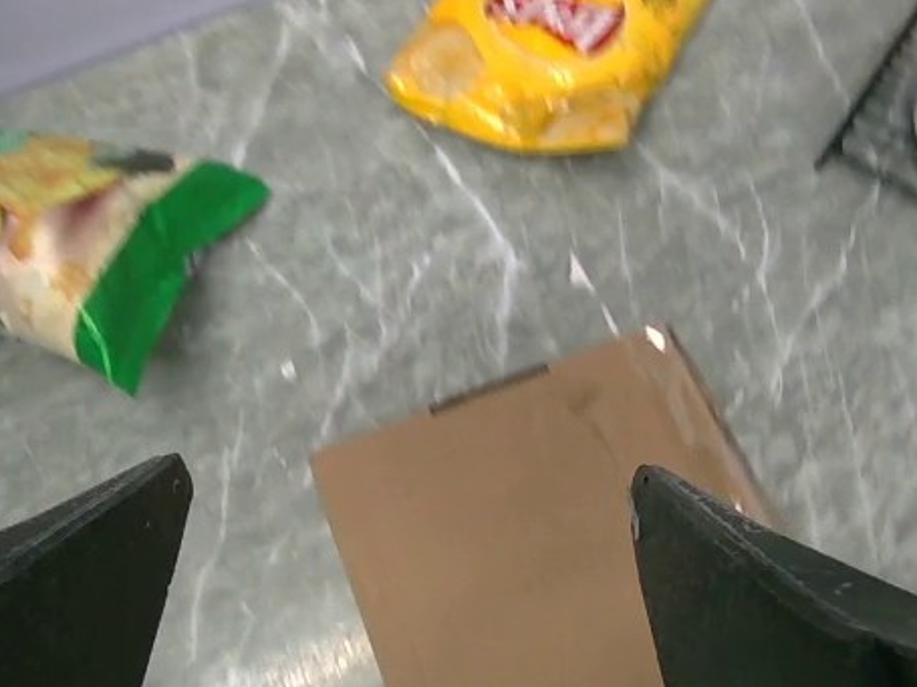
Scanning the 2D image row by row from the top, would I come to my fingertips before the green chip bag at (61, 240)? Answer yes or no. no
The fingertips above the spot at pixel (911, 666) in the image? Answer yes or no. yes
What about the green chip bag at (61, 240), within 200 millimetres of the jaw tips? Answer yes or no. no
